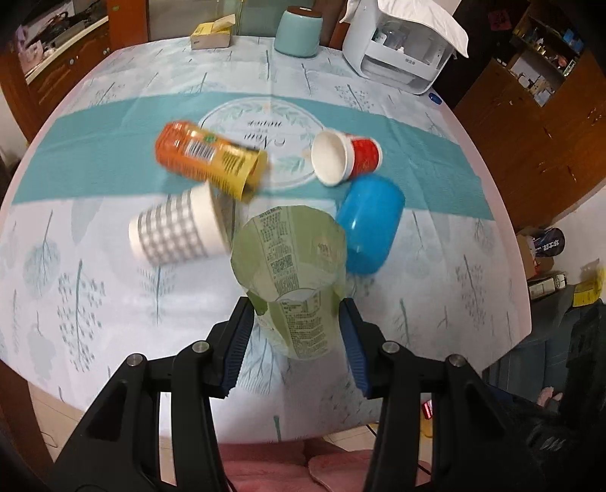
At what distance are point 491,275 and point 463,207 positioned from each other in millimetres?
147

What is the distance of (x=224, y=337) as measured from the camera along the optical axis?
0.272 feet

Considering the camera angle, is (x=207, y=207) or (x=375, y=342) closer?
(x=375, y=342)

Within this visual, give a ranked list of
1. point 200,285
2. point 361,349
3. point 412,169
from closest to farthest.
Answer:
1. point 361,349
2. point 200,285
3. point 412,169

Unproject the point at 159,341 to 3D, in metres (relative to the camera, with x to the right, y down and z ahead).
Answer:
(-0.137, 0.103, 0.187)

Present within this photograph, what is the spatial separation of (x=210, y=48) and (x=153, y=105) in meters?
0.297

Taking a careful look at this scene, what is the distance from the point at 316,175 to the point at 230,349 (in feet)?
0.889

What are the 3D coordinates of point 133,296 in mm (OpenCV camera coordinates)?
(-173, 60, 196)

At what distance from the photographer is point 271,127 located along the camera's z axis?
33.3cm

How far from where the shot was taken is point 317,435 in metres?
0.181

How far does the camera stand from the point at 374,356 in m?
0.073

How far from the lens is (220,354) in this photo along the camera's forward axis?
0.074 meters

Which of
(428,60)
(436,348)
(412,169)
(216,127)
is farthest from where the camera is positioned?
(428,60)

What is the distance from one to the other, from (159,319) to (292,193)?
21.5 cm

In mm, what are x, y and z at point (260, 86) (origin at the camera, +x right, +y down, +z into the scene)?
(-73, -298, 380)

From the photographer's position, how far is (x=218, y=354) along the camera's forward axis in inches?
2.91

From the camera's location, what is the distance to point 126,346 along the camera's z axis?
0.174 metres

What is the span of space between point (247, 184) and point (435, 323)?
30.8 cm

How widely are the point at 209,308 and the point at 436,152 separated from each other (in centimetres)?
52.6

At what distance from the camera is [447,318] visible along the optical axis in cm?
27.0

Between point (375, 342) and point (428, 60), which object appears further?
point (428, 60)

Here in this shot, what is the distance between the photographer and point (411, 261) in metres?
0.292
